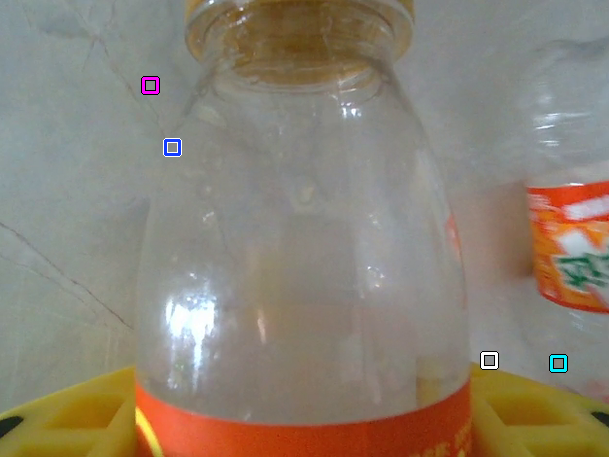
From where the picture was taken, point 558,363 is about 0.161 metres away.
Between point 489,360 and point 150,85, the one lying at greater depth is point 489,360.
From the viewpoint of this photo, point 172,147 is 0.104 metres away.
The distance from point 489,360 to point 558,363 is 0.039 metres.
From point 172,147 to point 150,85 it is 0.020 metres.
